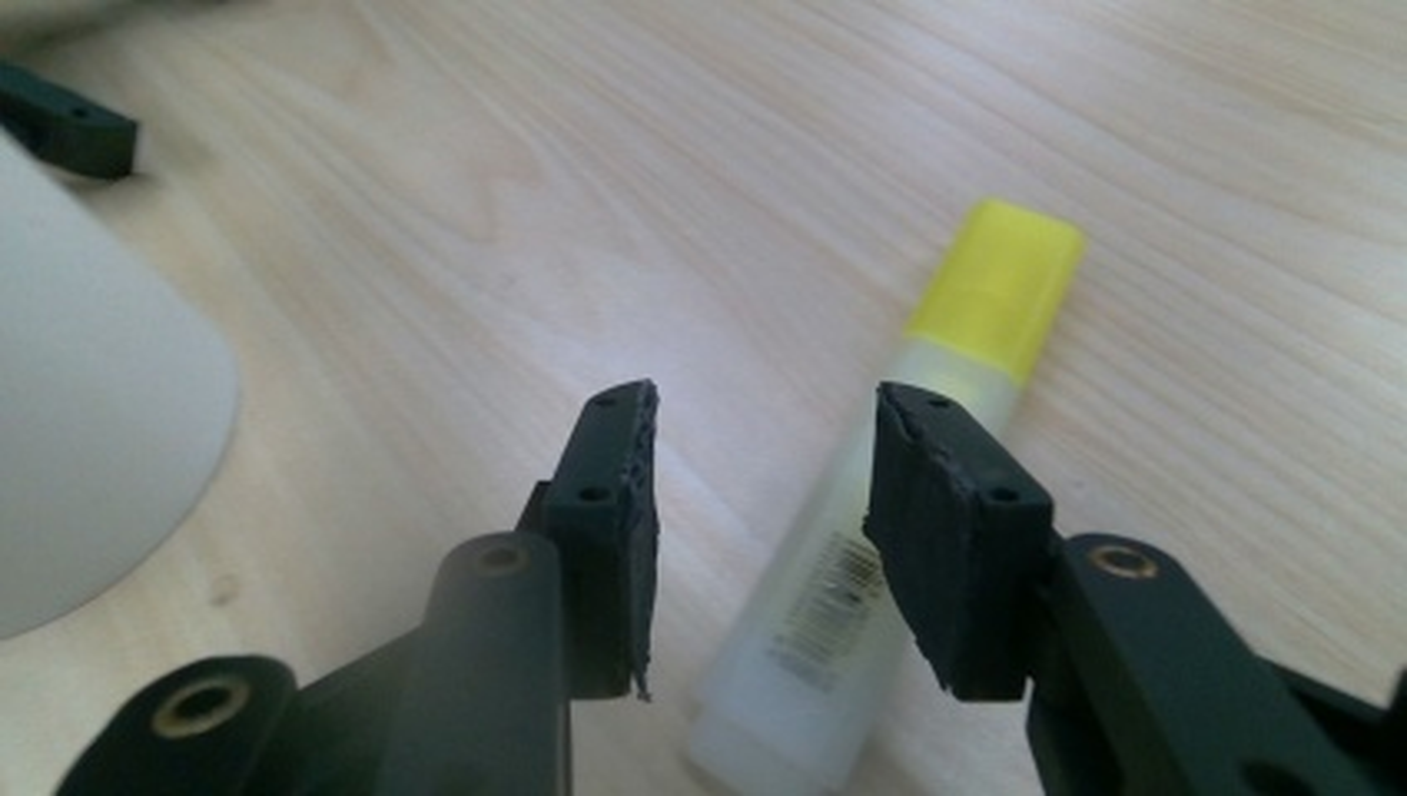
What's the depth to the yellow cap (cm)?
13.9 centimetres
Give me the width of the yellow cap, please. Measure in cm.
2.3 centimetres
